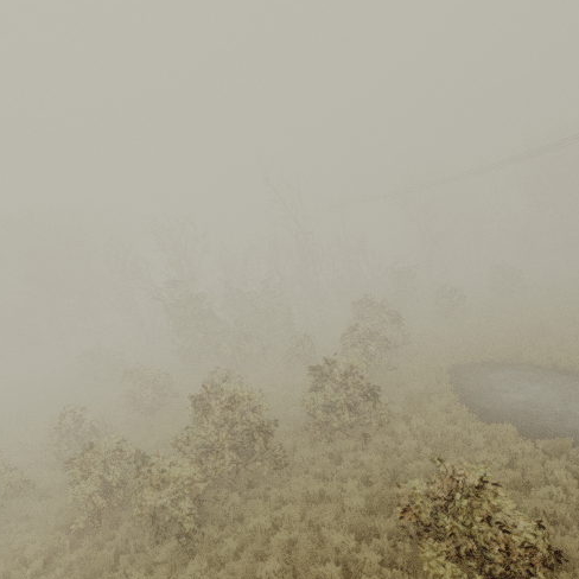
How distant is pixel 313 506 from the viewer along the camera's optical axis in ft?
30.1

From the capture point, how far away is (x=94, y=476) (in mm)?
10102

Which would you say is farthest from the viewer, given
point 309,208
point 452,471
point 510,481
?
point 309,208

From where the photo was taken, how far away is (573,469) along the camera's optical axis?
864cm

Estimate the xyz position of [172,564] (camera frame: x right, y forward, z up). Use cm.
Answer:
(-251, 798, -599)

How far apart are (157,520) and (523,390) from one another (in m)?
13.5

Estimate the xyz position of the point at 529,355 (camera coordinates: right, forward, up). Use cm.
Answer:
(1149, 1721, -318)

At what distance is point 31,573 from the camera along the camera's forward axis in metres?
8.83

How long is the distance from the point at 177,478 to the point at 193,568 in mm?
2302

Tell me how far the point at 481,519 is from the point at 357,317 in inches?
674

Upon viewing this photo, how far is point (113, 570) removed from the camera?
8.61 m

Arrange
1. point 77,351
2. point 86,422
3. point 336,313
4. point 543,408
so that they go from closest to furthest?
point 543,408, point 86,422, point 336,313, point 77,351

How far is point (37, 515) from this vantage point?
35.6 ft

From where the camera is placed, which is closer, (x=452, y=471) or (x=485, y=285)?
(x=452, y=471)

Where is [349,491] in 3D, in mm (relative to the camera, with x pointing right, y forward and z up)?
(1574, 9374, -5263)

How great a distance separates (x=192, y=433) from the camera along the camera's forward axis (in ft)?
34.5

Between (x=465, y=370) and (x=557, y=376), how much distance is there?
12.1 feet

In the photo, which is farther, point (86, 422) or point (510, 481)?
point (86, 422)

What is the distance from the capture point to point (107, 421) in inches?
710

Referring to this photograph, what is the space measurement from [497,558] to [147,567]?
7.26 meters
